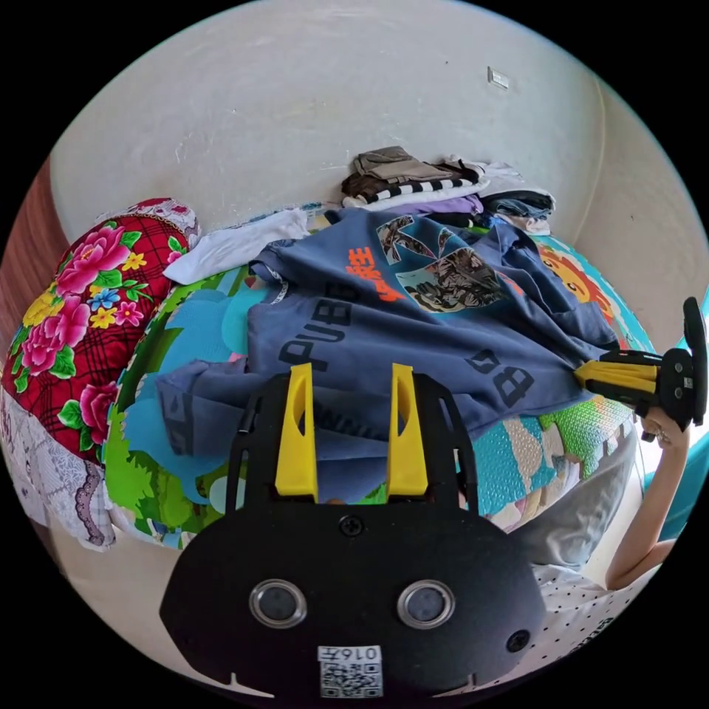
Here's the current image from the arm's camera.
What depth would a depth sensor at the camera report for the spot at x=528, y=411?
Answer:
about 0.187 m
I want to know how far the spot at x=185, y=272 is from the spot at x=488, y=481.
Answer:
about 0.740 m
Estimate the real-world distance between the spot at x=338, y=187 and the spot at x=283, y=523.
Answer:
about 0.920 m
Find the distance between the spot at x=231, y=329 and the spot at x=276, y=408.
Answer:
about 0.293 m
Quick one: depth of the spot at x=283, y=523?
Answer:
about 0.045 m
